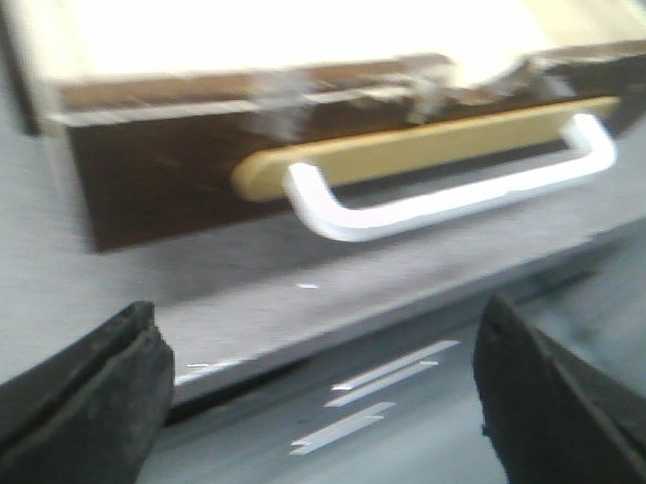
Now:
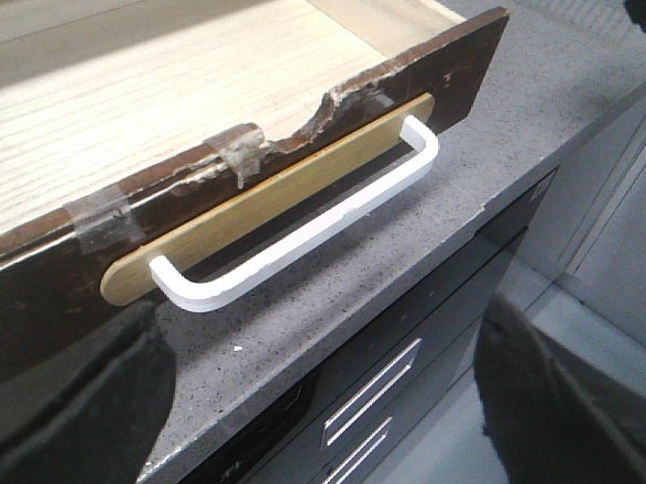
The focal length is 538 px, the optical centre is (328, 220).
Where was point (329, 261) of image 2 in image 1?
[415, 234]
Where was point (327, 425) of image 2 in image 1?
[334, 387]
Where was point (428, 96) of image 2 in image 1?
[615, 100]
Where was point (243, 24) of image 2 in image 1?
out of view
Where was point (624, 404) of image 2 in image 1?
on the gripper
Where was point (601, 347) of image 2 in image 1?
hidden
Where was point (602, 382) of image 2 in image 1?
on the gripper
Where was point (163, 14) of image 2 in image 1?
out of view
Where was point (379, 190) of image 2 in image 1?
[544, 181]
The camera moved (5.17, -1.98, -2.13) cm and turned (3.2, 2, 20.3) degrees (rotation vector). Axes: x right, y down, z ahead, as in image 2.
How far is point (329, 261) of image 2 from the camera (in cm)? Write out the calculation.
Same point in image 1: (415, 234)
Lens distortion: small
Without the rotation = (415, 234) rotated by (-3.2, -2, -20.3) degrees = (401, 236)
Parallax in x = 401 - 329 = 72 px
Pixels from centre = 401 - 328 = 73 px
Depth = (focal length × move right - pixels from centre × move ahead) / parallax = (538 × 5.17 - 73 × (-2.13)) / 72 = (2781.46 - (-155.49)) / 72 = 2936.95 / 72 = 40.8 cm
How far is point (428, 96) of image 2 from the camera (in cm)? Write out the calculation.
Same point in image 1: (615, 100)
Lens distortion: small
Without the rotation = (615, 100) rotated by (-3.2, -2, -20.3) degrees = (536, 47)
Parallax in x = 536 - 428 = 108 px
Pixels from centre = 536 - 328 = 208 px
Depth = (focal length × move right - pixels from centre × move ahead) / parallax = (538 × 5.17 - 208 × (-2.13)) / 108 = (2781.46 - (-443.04)) / 108 = 3224.5 / 108 = 29.9 cm
